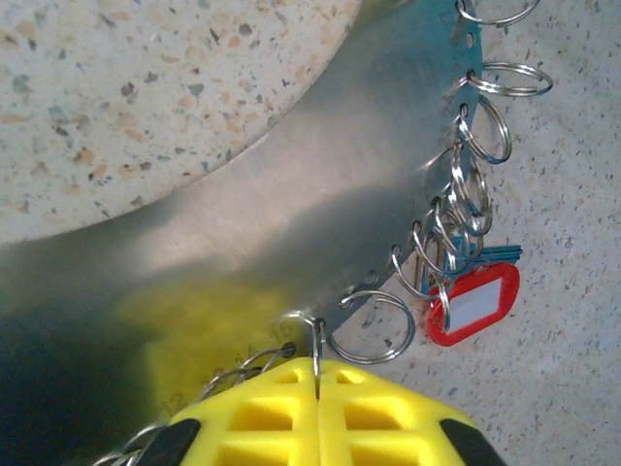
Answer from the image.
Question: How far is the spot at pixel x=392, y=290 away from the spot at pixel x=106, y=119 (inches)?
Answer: 3.3 inches

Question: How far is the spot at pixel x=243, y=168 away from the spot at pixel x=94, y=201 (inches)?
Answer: 1.2 inches

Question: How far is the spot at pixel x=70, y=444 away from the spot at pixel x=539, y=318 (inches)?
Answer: 6.5 inches

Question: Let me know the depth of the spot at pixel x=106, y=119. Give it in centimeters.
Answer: 6.9 centimeters

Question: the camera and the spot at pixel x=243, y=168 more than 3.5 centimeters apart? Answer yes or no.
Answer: yes

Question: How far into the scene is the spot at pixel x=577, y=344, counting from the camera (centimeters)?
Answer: 18.0 centimeters

